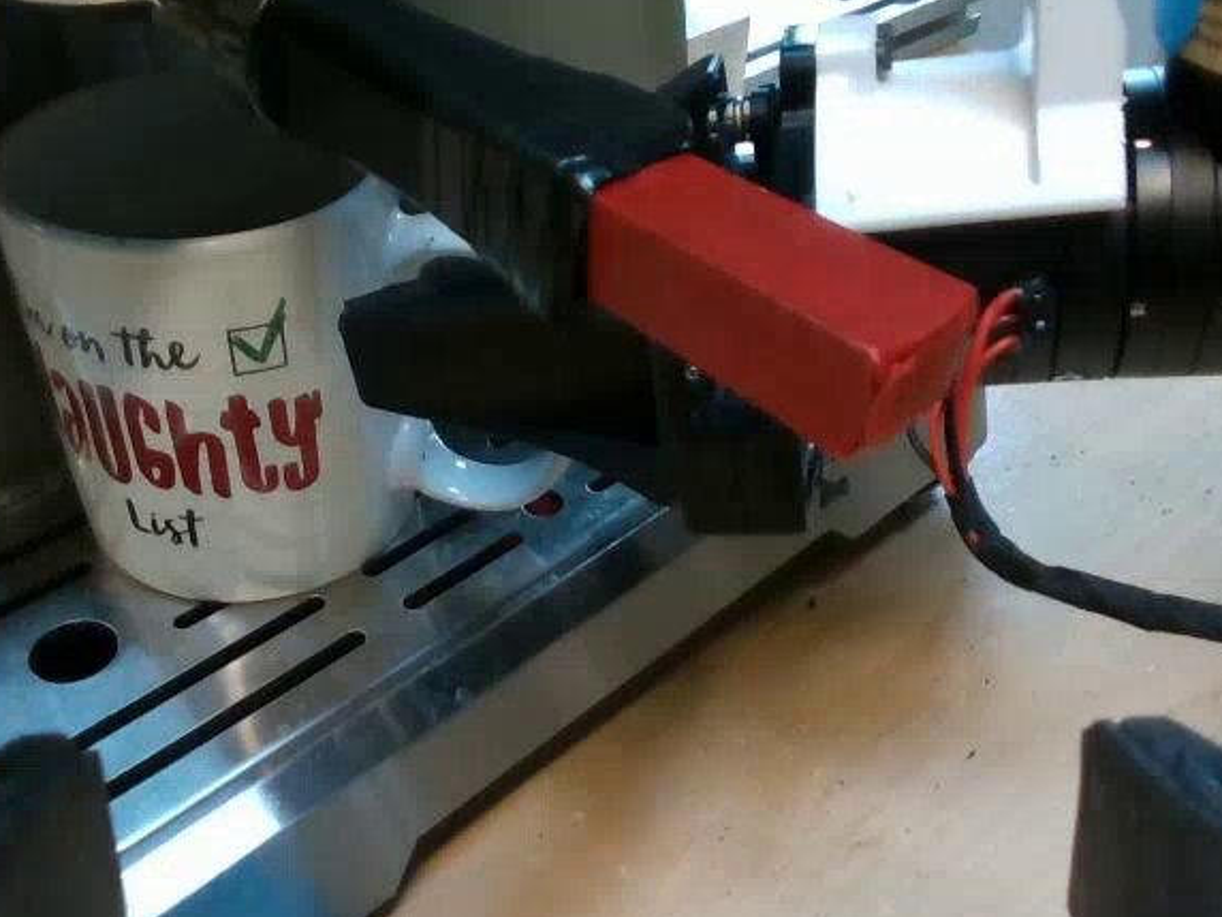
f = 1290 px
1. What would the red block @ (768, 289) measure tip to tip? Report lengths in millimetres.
roughly 48 mm
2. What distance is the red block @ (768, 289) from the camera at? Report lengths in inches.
roughly 5.8 in
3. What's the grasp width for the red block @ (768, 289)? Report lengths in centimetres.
roughly 2.4 cm
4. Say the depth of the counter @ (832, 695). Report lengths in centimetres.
roughly 35.8 cm
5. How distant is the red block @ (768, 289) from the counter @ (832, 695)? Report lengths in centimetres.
roughly 22.8 cm
